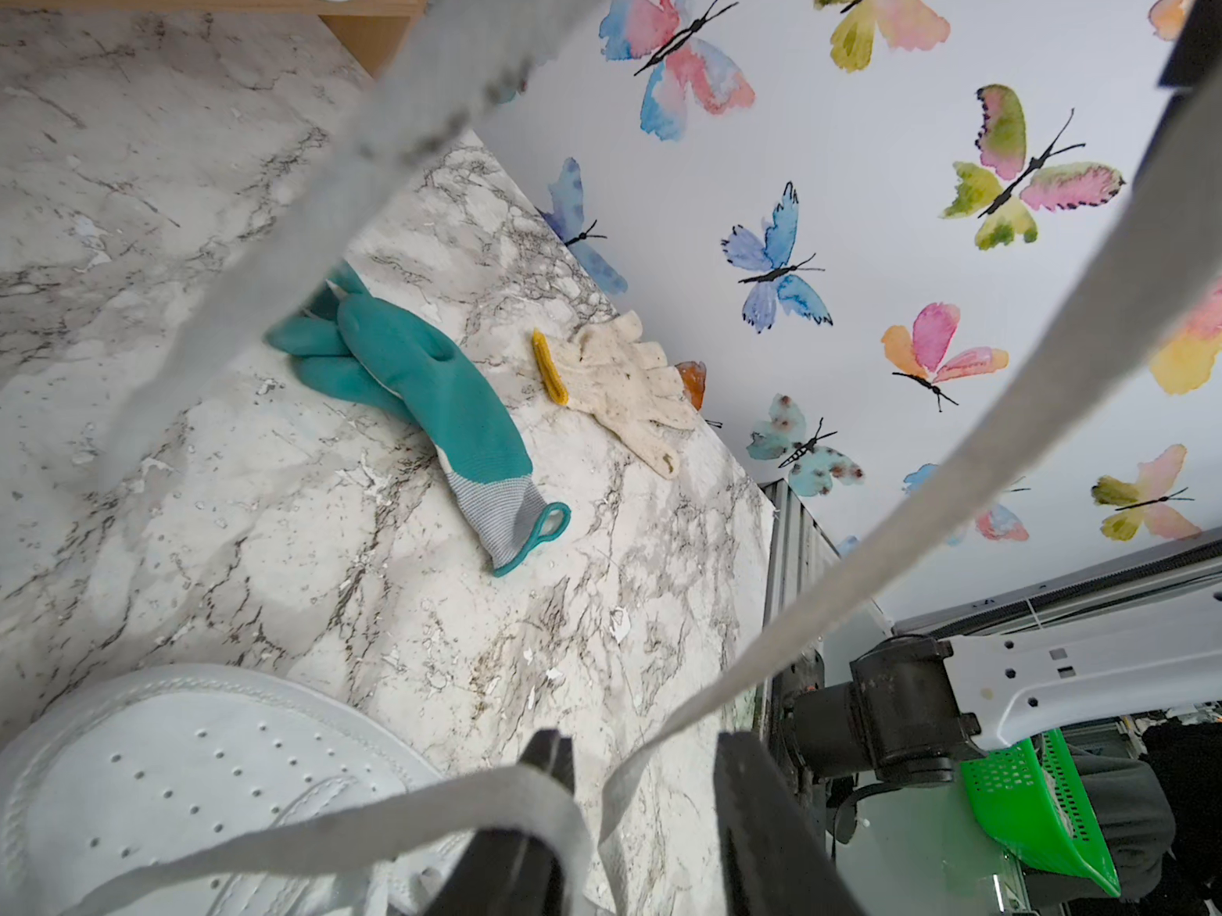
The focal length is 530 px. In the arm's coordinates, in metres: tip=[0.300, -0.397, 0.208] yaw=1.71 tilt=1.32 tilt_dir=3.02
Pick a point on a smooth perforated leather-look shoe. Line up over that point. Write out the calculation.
Smooth perforated leather-look shoe: at (152, 789)
Spot straight below the gripper: (283, 866)
Offset right in the picture ≈ -0.054 m
Offset up in the picture ≈ 0.008 m
Picture right, in the arm's axes = (cos(yaw), sin(yaw)) = (cos(1.71), sin(1.71)) = (-0.139, 0.990)
Picture up, in the arm's axes = (-sin(yaw), cos(yaw)) = (-0.990, -0.139)
Move = offset right · picture right + offset up · picture up = -0.054 · (-0.139, 0.990) + 0.008 · (-0.990, -0.139) = (0.000, -0.055) m
Target = tip + move = (0.300, -0.397) + (0.000, -0.055) = (0.300, -0.452) m
Length of the move = √(0.000² + (-0.055)²) = 0.055 m
Lined up already (within 0.02 m)? 0.055 ≥ 0.02, so no
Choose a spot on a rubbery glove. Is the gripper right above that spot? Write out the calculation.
Rubbery glove: at (412, 384)
Spot straight below the gripper: (283, 866)
Offset right in the picture ≈ -0.032 m, ignoring height (the point only appears right of the landing spot because of the viewpoint)
Offset up in the picture ≈ 0.192 m
Picture right, in the arm's axes = (cos(yaw), sin(yaw)) = (cos(1.71), sin(1.71)) = (-0.139, 0.990)
Picture up, in the arm's axes = (-sin(yaw), cos(yaw)) = (-0.990, -0.139)
Move = offset right · picture right + offset up · picture up = -0.032 · (-0.139, 0.990) + 0.192 · (-0.990, -0.139) = (-0.186, -0.058) m
Target = tip + move = (0.300, -0.397) + (-0.186, -0.058) = (0.114, -0.455) m
Length of the move = √((-0.186)² + (-0.058)²) = 0.195 m
Lined up (within 0.02 m)? 0.195 ≥ 0.02, so no
